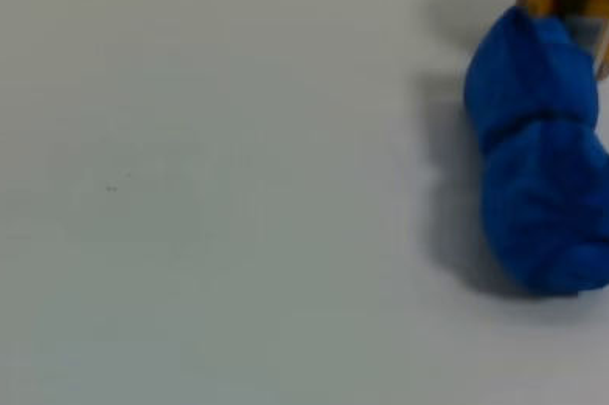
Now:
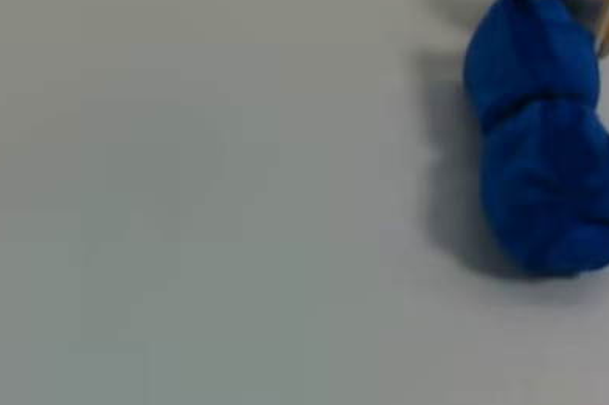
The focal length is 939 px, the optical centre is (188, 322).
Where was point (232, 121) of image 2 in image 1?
[234, 141]
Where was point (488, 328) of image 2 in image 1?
[489, 346]
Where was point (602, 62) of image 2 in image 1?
[600, 84]
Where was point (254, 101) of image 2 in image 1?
[256, 121]
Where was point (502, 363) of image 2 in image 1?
[504, 381]
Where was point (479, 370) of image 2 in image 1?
[480, 387]
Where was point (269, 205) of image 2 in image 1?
[271, 224]
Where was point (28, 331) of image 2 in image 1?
[31, 347]
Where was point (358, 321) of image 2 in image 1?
[359, 339]
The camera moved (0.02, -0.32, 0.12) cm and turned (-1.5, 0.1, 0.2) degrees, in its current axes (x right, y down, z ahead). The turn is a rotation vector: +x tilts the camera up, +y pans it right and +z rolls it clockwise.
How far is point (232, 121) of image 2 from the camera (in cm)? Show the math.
In image 1: (234, 141)
Lens distortion: small
Without the rotation = (234, 141) rotated by (1.5, -0.1, -0.2) degrees = (232, 115)
Disparity in y = 115 - 121 = -6 px, too small to triangulate
Depth ≈ 51.3 cm
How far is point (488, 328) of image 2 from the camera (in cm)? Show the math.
In image 1: (489, 346)
Lens distortion: small
Without the rotation = (489, 346) rotated by (1.5, -0.1, -0.2) degrees = (487, 320)
Disparity in y = 320 - 328 = -8 px, too small to triangulate
Depth ≈ 43.0 cm
